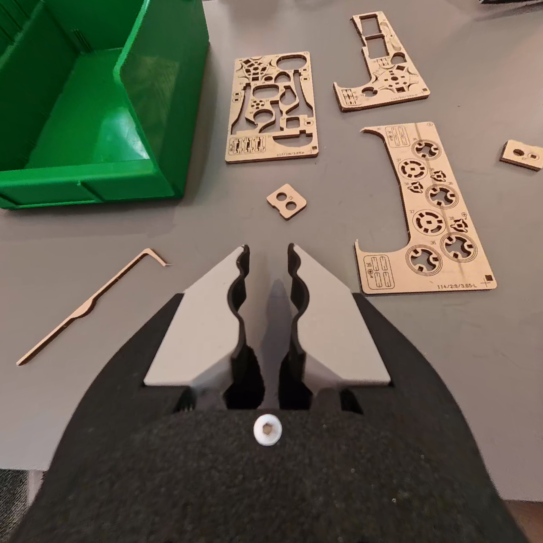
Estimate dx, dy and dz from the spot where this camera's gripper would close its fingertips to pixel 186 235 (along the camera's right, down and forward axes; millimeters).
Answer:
(-75, -17, 48)

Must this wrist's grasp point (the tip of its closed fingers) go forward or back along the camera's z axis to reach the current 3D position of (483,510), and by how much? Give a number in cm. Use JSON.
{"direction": "back", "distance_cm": 11.0}

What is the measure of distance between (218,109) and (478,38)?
307 mm

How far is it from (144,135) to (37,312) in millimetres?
169

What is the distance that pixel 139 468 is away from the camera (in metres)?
0.044

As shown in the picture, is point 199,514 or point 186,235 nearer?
point 199,514

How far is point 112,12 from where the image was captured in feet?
0.946

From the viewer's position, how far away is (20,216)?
226mm

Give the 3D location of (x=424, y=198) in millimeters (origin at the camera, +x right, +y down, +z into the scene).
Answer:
(127, -61, 189)

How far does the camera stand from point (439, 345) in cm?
15.1

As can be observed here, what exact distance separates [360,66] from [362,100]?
6.4 centimetres

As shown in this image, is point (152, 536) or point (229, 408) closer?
point (152, 536)

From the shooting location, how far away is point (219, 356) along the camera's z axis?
0.069 meters

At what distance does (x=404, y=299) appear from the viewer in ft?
0.538

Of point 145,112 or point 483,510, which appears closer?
point 483,510

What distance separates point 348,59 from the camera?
267 mm

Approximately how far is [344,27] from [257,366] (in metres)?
0.415

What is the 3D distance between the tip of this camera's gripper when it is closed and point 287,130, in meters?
0.148

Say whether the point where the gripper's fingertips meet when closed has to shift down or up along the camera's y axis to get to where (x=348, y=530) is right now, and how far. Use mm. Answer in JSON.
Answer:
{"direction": "down", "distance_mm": 57}

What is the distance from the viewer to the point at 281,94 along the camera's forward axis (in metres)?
0.250

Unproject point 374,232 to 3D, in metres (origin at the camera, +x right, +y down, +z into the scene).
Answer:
(0.084, -0.032, 0.185)

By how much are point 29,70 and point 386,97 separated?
15.63 inches

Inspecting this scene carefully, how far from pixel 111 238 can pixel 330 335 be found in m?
0.216

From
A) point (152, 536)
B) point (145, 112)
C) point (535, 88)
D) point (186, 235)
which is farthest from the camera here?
point (535, 88)

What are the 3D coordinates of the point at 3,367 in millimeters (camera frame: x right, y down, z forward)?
(-202, 73, 172)

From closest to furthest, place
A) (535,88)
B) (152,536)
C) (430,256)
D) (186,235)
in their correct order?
(152,536)
(430,256)
(186,235)
(535,88)

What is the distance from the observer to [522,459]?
0.416ft
